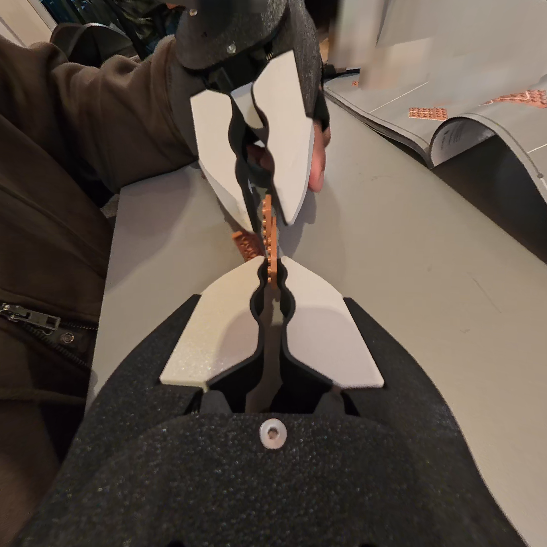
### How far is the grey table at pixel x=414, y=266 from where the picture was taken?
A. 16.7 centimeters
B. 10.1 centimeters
A. 16.7 centimeters

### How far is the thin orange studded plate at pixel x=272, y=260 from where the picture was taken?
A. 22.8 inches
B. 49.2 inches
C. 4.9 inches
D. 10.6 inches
C. 4.9 inches

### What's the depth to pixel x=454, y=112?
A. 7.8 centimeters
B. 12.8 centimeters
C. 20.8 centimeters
C. 20.8 centimeters

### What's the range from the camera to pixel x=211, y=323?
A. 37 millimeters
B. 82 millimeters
B. 82 millimeters

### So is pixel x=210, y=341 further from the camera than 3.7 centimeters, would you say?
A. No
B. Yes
B. Yes

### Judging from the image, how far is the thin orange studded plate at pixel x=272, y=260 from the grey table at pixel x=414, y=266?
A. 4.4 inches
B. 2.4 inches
A. 4.4 inches

